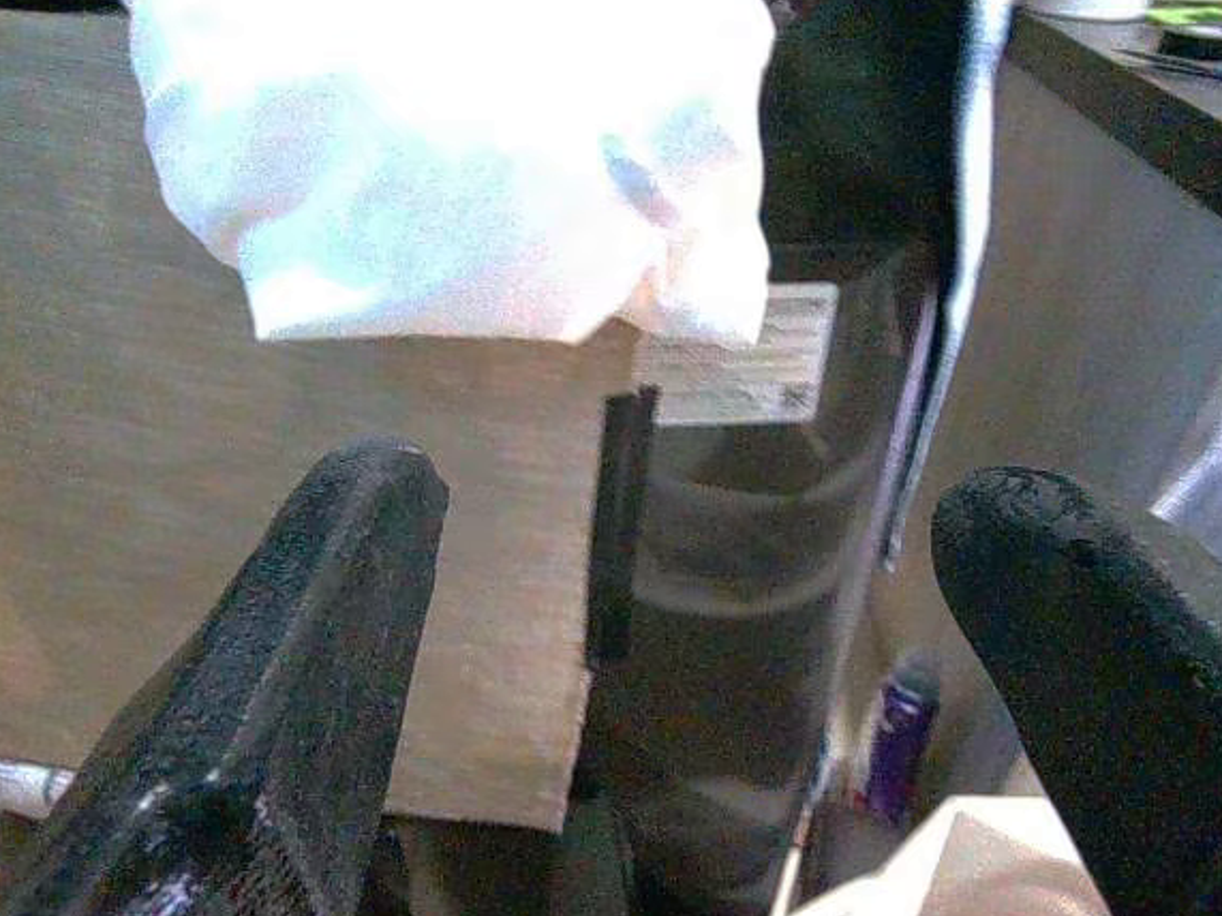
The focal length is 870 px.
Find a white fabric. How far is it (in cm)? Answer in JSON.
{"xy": [486, 133], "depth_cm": 19.0}
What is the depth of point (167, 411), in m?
0.292
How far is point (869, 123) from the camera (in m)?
0.254
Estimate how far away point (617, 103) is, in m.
0.205
